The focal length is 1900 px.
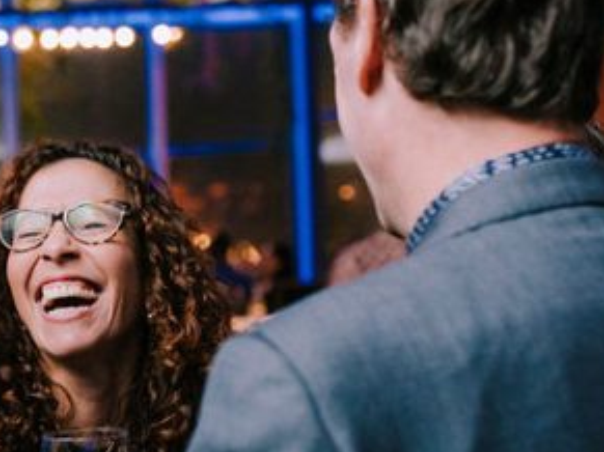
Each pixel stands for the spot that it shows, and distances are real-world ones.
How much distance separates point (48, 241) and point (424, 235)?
1.44 meters

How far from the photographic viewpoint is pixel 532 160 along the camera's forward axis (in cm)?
129

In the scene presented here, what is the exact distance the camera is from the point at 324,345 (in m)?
1.16

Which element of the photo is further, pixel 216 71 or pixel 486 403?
pixel 216 71

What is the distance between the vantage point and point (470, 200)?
1285 mm

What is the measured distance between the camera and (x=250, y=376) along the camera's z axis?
116cm

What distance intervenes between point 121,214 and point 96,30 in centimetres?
1145

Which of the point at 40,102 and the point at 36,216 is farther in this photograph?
the point at 40,102

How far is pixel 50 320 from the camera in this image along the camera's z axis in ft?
8.72

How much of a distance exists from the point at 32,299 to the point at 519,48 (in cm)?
149

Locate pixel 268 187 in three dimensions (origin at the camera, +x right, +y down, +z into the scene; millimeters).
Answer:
(-252, -288, 14337)

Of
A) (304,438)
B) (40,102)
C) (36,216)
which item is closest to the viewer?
(304,438)

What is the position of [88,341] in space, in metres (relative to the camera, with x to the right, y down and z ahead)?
(-0.30, 0.16, 2.67)

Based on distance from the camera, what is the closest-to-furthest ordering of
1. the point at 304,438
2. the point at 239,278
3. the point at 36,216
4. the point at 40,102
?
the point at 304,438, the point at 36,216, the point at 239,278, the point at 40,102

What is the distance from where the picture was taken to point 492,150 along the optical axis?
1.30 m

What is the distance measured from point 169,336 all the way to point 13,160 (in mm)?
353

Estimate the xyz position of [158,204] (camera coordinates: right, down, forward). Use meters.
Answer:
(-0.21, -0.03, 2.84)

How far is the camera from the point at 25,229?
8.84 feet

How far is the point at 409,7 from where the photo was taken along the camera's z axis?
4.21 ft

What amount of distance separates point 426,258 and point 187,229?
1.63 m

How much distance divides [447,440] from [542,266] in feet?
0.47

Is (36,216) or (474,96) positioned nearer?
(474,96)

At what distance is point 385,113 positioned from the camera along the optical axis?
1324 millimetres
